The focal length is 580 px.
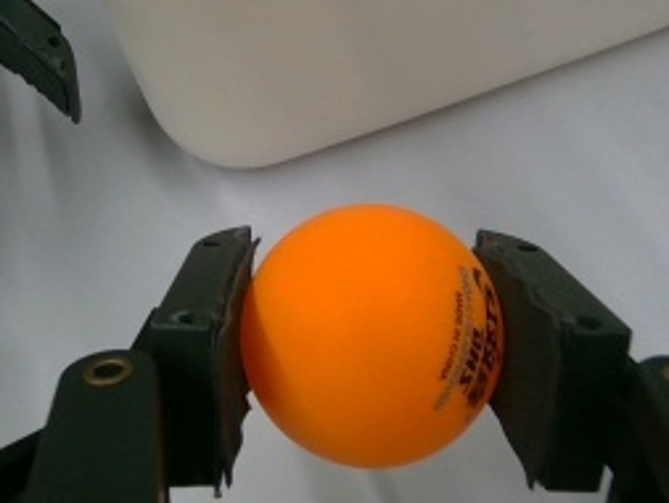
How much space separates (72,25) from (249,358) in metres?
0.21

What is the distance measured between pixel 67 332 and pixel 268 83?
0.10 m

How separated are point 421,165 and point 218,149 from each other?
6.9cm

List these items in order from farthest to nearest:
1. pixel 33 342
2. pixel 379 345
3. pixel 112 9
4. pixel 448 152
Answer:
pixel 448 152 → pixel 33 342 → pixel 112 9 → pixel 379 345

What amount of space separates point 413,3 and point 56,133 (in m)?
0.14

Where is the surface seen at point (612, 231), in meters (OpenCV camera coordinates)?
(0.087, -0.006, 0.185)

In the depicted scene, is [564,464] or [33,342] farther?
[33,342]

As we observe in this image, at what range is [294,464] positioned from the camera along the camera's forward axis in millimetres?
154

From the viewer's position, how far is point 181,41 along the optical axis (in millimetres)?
139

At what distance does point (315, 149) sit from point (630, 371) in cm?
13.7

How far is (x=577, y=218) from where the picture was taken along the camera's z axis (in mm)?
187

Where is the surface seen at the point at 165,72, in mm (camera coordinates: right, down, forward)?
(-45, -48, 149)

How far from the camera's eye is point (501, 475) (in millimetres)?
152

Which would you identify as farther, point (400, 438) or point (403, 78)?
point (403, 78)

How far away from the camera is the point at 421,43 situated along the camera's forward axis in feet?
0.54

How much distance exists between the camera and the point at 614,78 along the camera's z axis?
21.4 centimetres

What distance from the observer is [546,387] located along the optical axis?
0.246 ft

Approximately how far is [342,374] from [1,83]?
0.713 ft

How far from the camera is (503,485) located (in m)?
0.15

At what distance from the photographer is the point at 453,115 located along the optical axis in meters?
0.21

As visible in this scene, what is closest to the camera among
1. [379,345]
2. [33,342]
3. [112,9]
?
[379,345]

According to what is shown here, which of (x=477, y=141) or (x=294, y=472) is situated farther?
(x=477, y=141)

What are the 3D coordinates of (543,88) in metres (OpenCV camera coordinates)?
(0.077, -0.060, 0.213)
